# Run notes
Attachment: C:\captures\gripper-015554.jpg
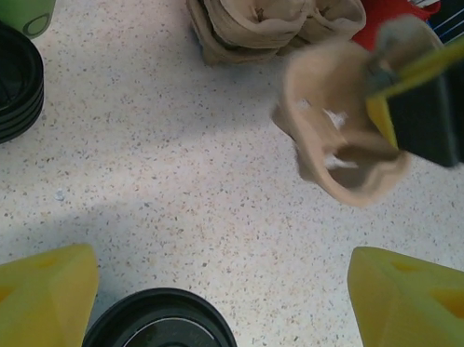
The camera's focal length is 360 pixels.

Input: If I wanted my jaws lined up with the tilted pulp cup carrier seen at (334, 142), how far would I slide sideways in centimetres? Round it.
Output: right by 8cm
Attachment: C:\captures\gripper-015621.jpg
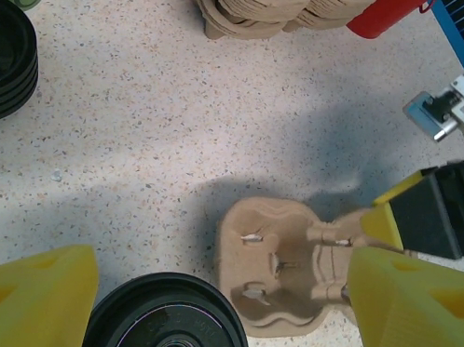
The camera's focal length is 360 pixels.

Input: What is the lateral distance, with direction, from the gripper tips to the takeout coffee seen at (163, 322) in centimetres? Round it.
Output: left by 3cm
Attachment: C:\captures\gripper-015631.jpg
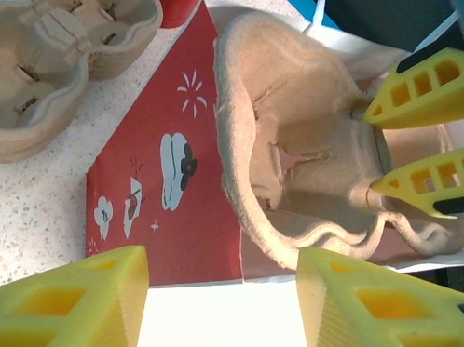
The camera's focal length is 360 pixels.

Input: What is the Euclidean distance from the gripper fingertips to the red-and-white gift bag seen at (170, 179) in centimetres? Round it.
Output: ~8cm
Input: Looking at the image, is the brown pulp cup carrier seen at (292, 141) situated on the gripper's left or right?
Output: right
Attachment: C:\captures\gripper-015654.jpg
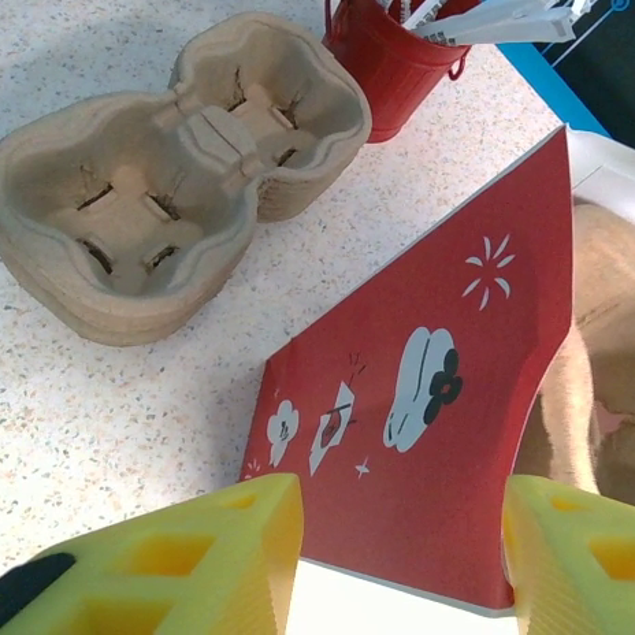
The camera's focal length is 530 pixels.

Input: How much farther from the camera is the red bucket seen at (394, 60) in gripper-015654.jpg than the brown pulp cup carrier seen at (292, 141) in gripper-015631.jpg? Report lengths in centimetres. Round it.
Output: 16cm
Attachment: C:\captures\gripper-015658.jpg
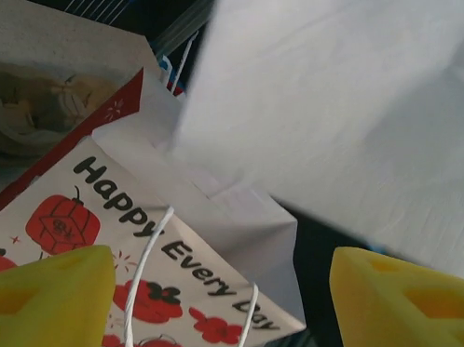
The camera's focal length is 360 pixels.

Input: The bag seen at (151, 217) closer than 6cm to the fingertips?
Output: no
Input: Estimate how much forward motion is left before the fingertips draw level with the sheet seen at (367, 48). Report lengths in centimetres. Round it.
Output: ~5cm
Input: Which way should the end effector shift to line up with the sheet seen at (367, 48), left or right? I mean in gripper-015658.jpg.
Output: right
